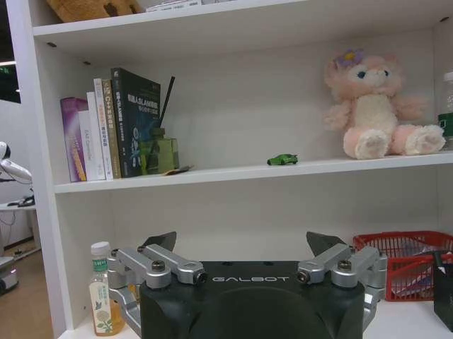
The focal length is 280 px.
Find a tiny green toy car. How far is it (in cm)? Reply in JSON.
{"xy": [282, 159], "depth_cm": 62.8}
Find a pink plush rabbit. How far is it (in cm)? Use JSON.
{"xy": [375, 106], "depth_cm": 65.0}
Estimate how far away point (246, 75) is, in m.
0.797
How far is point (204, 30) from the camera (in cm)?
63.6
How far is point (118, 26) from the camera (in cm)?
58.6
